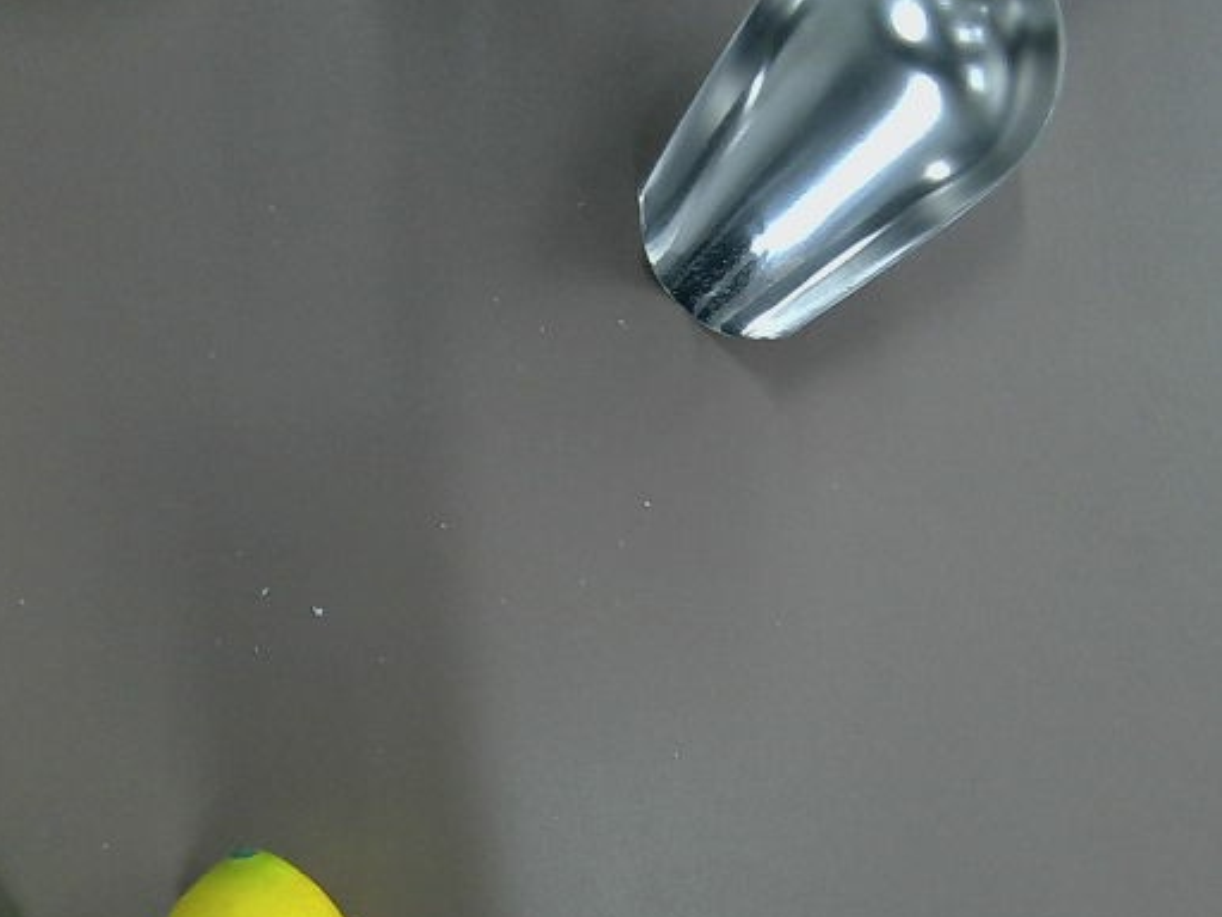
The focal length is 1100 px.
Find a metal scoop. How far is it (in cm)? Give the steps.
Pixel: (860, 122)
Opposite edges: (743, 19), (985, 195)
Apparent span = sqrt((985 - 743)^2 + (195 - 19)^2) = 299 px
Real span ≈ 9.6 cm
Distance = focal length * real span / apparent span = 1100 * 9.6 / 299 = 35.3 cm
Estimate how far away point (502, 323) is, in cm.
38.1
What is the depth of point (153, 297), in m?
0.379
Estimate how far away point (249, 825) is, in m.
0.377
